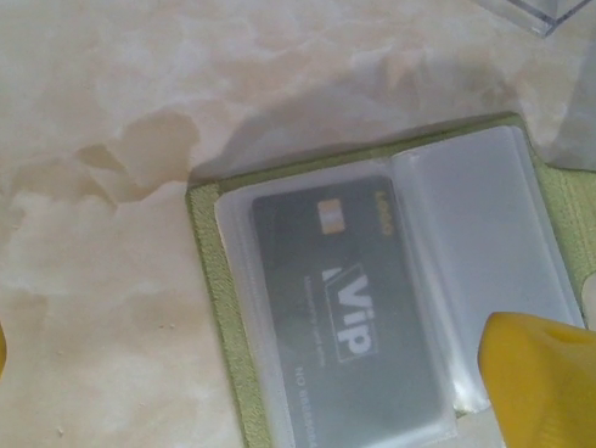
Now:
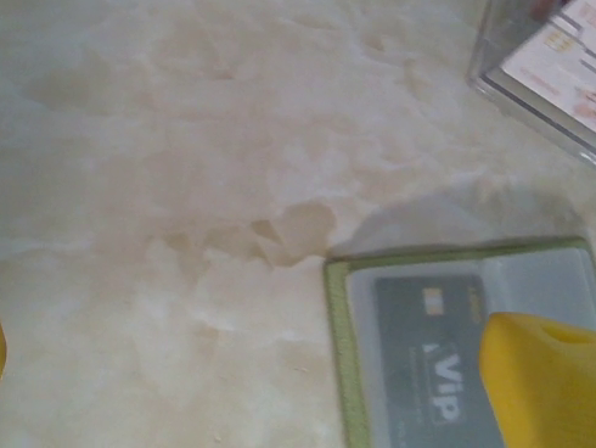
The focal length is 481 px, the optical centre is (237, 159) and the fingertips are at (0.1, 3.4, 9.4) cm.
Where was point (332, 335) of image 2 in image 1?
[205, 277]
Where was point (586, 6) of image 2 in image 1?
out of view
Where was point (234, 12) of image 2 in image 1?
out of view
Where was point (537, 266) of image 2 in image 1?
[460, 154]
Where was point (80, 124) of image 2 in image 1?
out of view
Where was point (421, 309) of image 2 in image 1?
[316, 229]
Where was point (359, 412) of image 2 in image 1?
[246, 364]
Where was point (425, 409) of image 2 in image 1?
[328, 347]
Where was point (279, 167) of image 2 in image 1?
[111, 73]
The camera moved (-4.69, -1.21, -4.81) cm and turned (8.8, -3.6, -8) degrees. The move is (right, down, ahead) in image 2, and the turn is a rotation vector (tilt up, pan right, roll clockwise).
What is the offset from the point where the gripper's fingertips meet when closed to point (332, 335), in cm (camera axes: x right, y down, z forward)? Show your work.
Match in image 1: (205, 277)
Lens distortion: small
With the camera's turn undone = (205, 277) rotated by (-8.8, 3.6, 8) degrees = (212, 354)
Disparity in x = 212 − 332 = -120 px
Pixels from centre = 212 − 237 = -25 px
Depth = (focal length × move right − pixels from centre × move ahead) / disparity = (481 × (-4.69) − (-25) × (-4.81)) / (-120) = (-2255.89 − 120.25) / (-120) = -2376.14 / (-120) = 19.8 cm
Right of the camera = (x − centre x) × depth / focal length = (332 − 237) × 19.8 / 481 = 3.9 cm
Down from the camera = (y − centre y) × depth / focal length = (335 − 159) × 19.8 / 481 = 7.2 cm
Offset = (right, down, depth) − fingertips = (3.9, 7.2, 19.8) − (0.1, 3.4, 9.4) = (3.8, 3.8, 10.4) cm
If I closed now, would that point be between the fingertips? no
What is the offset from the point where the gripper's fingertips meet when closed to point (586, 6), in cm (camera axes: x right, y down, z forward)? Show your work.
Match in image 1: out of view, so can't triangulate
Depth by eye ≈ 22.8 cm
Right of the camera ≈ 16.8 cm
Down from the camera ≈ -7.4 cm
Offset = (right, down, depth) − fingertips = (16.8, -7.4, 22.8) − (0.1, 3.4, 9.4) = (16.7, -10.8, 13.4) cm
If I closed now, would that point be between the fingertips? no
